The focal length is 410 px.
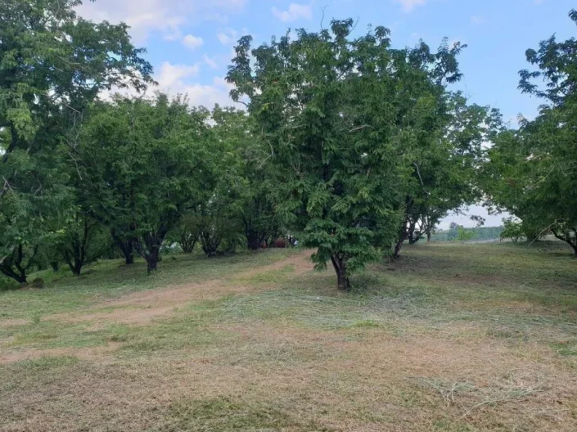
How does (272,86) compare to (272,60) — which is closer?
(272,86)

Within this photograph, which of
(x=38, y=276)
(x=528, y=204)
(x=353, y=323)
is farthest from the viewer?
(x=38, y=276)

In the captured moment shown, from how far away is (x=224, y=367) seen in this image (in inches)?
172

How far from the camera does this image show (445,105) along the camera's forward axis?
16082mm

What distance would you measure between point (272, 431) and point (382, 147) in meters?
6.42

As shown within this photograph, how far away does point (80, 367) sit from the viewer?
14.6ft

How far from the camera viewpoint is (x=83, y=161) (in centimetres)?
1247

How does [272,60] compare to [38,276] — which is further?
[38,276]

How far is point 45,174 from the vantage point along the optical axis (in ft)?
34.1

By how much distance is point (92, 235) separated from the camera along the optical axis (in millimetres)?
17876

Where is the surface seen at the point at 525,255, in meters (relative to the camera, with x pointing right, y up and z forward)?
(10.22, -1.71, 17.93)

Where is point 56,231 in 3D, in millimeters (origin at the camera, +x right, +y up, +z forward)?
(-7030, -485, 12399)

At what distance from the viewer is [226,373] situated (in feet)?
13.7

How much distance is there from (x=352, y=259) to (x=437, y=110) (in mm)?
9251

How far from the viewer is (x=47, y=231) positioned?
39.7 ft

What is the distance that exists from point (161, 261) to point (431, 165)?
42.8 ft

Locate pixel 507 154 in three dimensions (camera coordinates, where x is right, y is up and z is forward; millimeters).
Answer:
(7918, 2237, 15136)

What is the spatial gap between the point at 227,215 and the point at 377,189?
9.87 meters

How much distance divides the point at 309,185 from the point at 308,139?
3.38ft

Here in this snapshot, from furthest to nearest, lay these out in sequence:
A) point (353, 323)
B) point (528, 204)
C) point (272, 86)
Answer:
point (528, 204), point (272, 86), point (353, 323)

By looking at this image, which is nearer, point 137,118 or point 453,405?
point 453,405

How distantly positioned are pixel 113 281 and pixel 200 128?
269 inches

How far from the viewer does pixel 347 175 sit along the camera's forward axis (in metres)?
8.76
